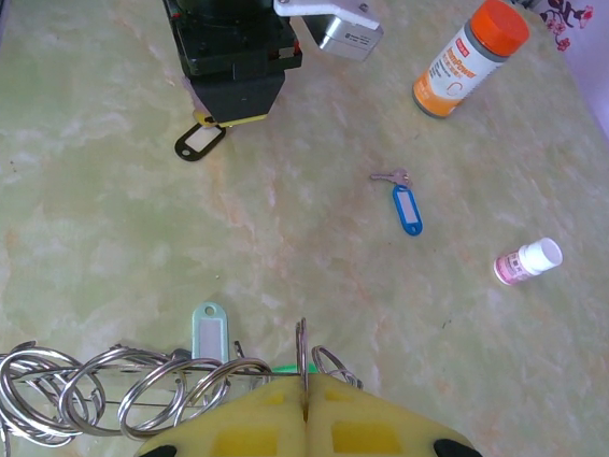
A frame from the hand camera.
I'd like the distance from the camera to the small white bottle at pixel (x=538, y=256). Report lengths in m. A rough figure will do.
Estimated at 0.35m.
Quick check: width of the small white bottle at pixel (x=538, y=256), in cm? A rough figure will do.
Something like 3cm.
